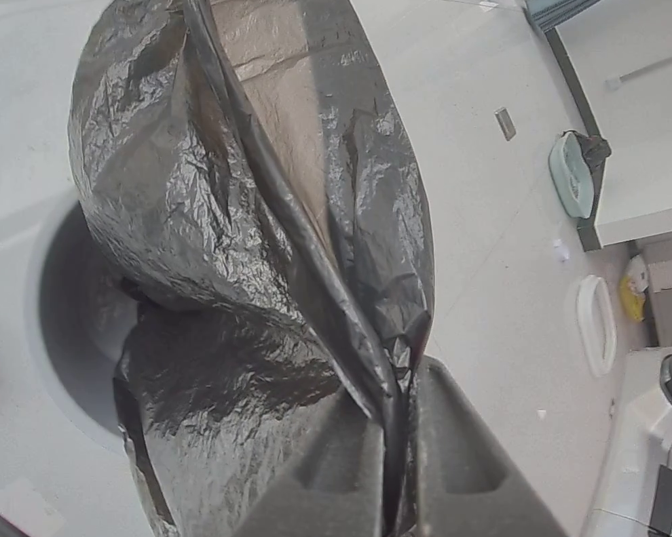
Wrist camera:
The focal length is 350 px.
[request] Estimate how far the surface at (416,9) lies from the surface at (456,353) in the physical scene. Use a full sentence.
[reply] From the surface at (456,353) to the surface at (416,9) it is 96.1 cm.
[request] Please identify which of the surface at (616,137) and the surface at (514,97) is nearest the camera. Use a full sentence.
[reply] In the comparison between the surface at (616,137) and the surface at (514,97), the closer to the camera is the surface at (514,97).
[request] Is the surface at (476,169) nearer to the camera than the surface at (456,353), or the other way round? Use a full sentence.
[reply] Of the surface at (456,353) and the surface at (476,169), the one in front from the camera's view is the surface at (456,353).
